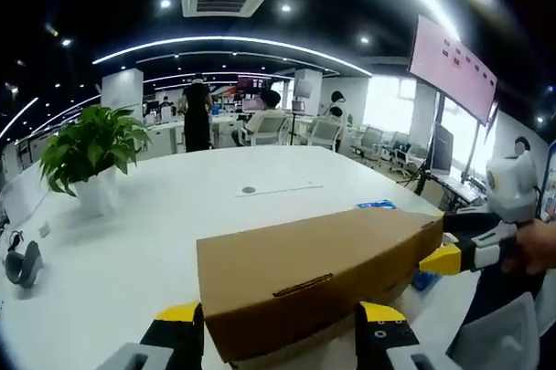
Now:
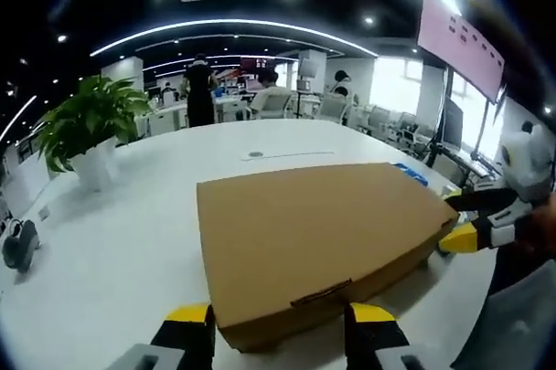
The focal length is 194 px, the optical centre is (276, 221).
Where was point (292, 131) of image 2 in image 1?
[285, 162]
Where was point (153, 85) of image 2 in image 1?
[151, 98]
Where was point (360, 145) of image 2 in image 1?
[350, 178]
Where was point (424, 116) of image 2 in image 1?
[417, 135]
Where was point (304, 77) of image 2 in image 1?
[300, 97]
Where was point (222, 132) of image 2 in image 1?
[218, 161]
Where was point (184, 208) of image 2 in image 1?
[184, 247]
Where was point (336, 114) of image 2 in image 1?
[330, 136]
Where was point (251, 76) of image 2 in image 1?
[248, 96]
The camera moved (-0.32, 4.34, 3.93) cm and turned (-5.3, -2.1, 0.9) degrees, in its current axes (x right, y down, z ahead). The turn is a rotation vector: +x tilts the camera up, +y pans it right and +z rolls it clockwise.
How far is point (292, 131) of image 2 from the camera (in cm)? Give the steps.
Same point in image 1: (285, 162)
Lens distortion: too large to triangulate
Estimated depth ≈ 77.0 cm
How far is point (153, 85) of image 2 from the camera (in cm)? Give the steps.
Same point in image 1: (151, 98)
Lens distortion: too large to triangulate
Estimated depth ≈ 389.0 cm
